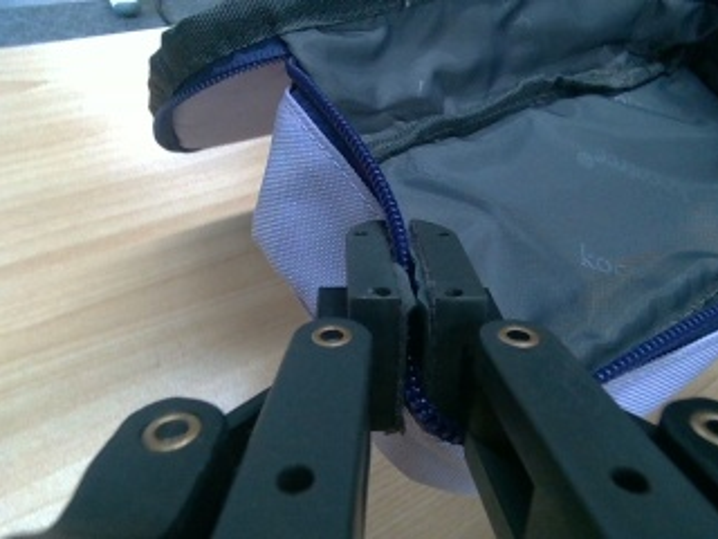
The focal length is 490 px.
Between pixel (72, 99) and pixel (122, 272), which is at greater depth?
I'd go with pixel (72, 99).
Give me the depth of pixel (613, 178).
About 17.5 centimetres from the camera.
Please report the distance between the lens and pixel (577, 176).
Roughly 17.5 centimetres.
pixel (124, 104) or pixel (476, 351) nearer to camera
That's pixel (476, 351).
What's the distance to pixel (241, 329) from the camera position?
Its depth is about 22.8 centimetres.
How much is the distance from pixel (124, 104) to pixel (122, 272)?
They're about 12.1 centimetres apart.
